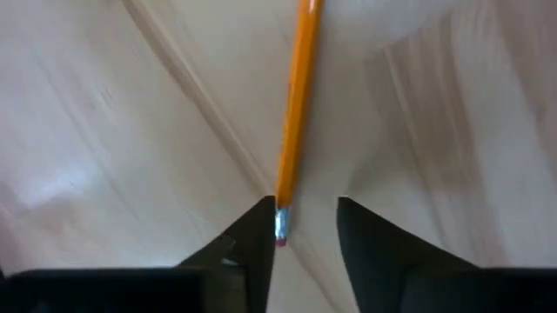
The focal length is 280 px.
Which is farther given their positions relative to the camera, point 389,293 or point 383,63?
point 383,63

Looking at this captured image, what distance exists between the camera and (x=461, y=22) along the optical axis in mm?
89

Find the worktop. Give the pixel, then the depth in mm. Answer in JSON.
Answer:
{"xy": [104, 130], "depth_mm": 120}

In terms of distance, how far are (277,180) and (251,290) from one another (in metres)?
0.058

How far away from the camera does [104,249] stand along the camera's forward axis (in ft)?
0.463

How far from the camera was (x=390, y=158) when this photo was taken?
0.107m

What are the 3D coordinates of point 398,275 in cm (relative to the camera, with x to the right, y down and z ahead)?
(2.5, 2.5, 6.1)

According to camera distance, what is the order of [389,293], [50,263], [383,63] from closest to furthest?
[389,293] < [383,63] < [50,263]

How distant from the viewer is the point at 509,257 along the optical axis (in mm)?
113

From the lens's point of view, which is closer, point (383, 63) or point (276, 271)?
point (383, 63)

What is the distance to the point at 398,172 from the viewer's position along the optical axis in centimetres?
10.8

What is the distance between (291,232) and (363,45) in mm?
79

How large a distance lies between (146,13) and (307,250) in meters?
0.114

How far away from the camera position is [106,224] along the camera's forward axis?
0.446 ft

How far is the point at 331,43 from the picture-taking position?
0.097 m

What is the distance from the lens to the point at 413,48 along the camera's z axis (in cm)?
9.4

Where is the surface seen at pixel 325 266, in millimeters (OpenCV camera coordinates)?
(20, 48, 126)
